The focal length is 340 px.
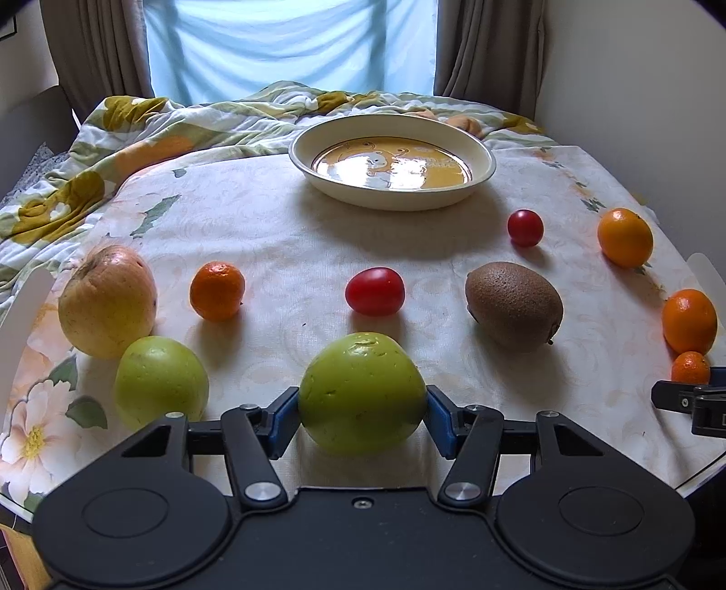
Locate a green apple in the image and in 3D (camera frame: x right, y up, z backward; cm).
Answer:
(362, 390), at (0.0, -2.5, -11.5)

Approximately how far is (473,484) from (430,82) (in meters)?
1.674

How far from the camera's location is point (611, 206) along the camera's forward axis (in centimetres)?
30.5

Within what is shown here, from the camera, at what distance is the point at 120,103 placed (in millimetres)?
718

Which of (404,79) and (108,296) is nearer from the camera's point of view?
(108,296)

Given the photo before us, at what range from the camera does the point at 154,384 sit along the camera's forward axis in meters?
0.127

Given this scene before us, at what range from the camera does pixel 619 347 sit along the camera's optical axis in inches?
7.36

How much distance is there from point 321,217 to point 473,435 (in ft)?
0.725

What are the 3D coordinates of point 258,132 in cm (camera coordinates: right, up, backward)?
(-27.6, 48.6, -76.9)

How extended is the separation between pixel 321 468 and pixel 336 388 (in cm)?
5.5

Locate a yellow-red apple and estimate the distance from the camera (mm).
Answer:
(109, 301), 146 mm

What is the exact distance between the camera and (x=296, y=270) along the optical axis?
22.7 centimetres

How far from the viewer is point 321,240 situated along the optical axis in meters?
0.246

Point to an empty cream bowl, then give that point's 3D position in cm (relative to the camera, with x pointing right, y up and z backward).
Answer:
(481, 157), at (11.9, 16.0, -29.7)

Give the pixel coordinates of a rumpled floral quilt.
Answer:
(136, 136)

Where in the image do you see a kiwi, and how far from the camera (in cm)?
[514,303], 16.5 cm

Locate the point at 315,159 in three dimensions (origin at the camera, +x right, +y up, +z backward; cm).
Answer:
(-4.9, 16.1, -31.6)

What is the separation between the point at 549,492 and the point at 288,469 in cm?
12.1

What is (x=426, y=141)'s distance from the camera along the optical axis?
0.350 meters

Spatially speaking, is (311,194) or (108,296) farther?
(311,194)

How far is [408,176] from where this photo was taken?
30.0 centimetres

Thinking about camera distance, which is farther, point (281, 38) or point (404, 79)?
point (404, 79)

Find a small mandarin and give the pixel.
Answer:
[217, 291]
